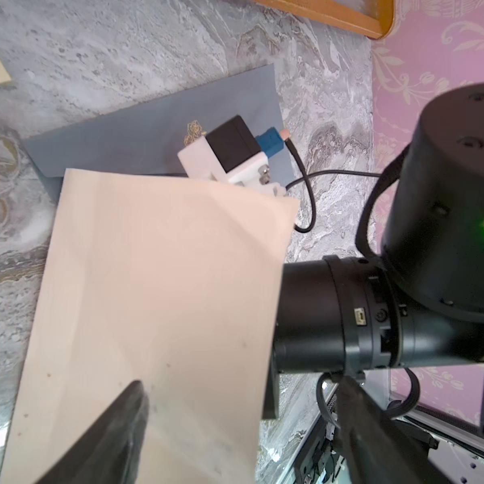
> Shift needed to aim at the grey-blue envelope, excluding any forward motion?
0.071 metres to the left, 0.065 metres up
> How far must I push the gripper forward so the fingertips line up with the grey-blue envelope?
Approx. 0.120 metres
